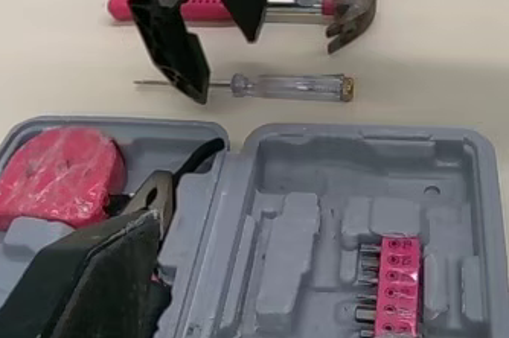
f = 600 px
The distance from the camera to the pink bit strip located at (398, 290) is 9.3 inches.
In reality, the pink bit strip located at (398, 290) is 0.6 inches wide.
